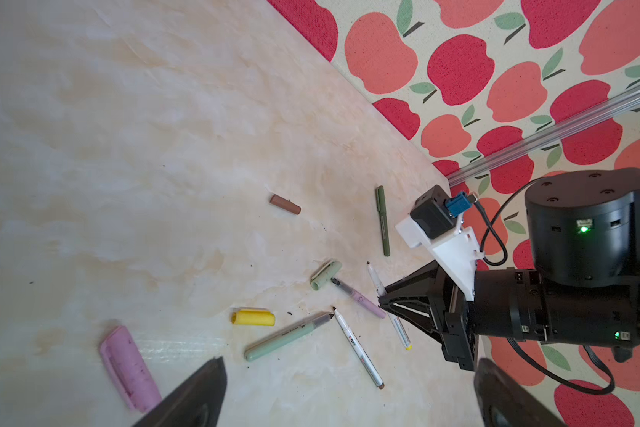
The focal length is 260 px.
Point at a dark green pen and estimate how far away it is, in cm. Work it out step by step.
Location: (381, 189)
Opposite edges: (379, 186), (386, 256)
Span in pixels = sqrt((386 - 379)^2 + (256 - 186)^2) = 70 px
Actual span ≈ 13.3 cm
Depth = focal length * actual span / span in pixels = 260 * 13.3 / 70 = 49.4 cm
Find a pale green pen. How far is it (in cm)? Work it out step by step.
Location: (289, 334)
Opposite edges: (244, 356), (332, 313)
Span in pixels = sqrt((332 - 244)^2 + (356 - 313)^2) = 98 px
Actual span ≈ 11.4 cm
Depth = focal length * actual span / span in pixels = 260 * 11.4 / 98 = 30.2 cm
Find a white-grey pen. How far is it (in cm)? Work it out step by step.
Location: (358, 348)
Opposite edges: (334, 310), (383, 388)
Span in pixels = sqrt((383 - 334)^2 + (388 - 310)^2) = 92 px
Actual span ≈ 12.9 cm
Depth = focal length * actual span / span in pixels = 260 * 12.9 / 92 = 36.5 cm
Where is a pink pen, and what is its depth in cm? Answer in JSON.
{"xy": [360, 299], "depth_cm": 37.9}
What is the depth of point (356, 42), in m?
0.548
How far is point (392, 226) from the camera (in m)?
0.532
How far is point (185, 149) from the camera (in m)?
0.263
